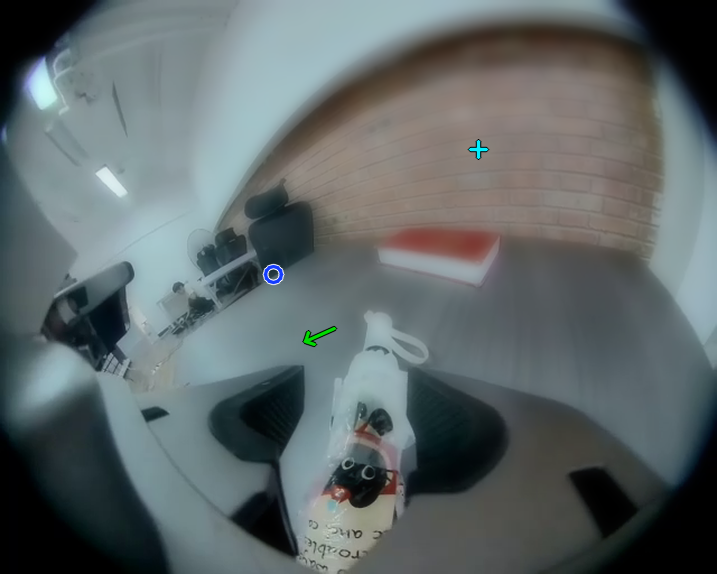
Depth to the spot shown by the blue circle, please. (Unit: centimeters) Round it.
109 cm
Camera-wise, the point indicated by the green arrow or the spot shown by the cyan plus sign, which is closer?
The point indicated by the green arrow
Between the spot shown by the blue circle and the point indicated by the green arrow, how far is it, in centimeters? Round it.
94 cm
